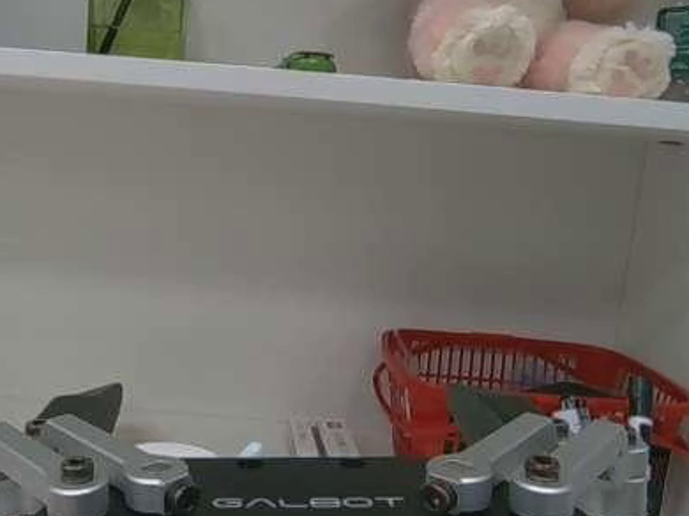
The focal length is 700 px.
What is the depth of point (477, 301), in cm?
71.9
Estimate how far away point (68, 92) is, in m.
0.624
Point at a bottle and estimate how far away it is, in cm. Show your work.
Location: (138, 11)
Endpoints: (88, 2), (185, 6)
Size in pixels = √((185 − 88)² + (6 − 2)²) = 97 px
Physical size ≈ 9.1 cm
Depth = focal length × physical size ÷ size in pixels = 700 × 9.1 ÷ 97 = 65.7 cm
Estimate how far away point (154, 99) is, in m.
0.647
